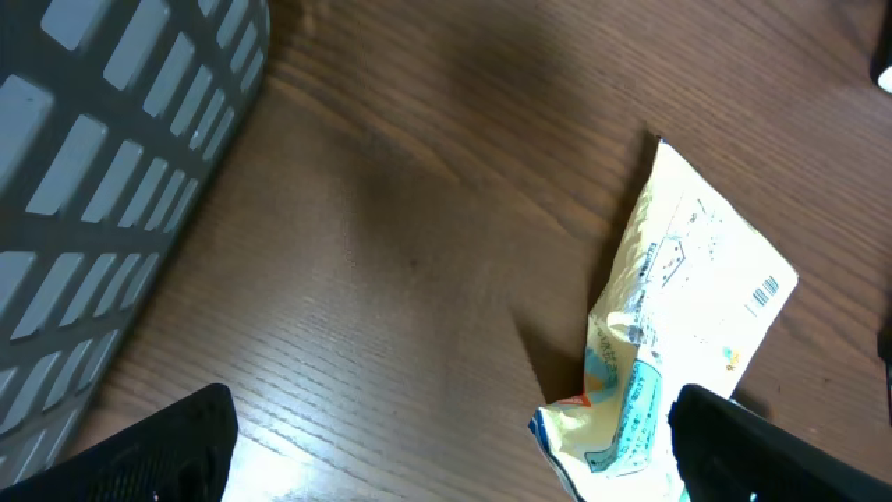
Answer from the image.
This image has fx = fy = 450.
Current distance from fingertips to the yellow-white pouch? -> Approximately 20.8 centimetres
Is the small barcode on the gripper's right or left side? -> Right
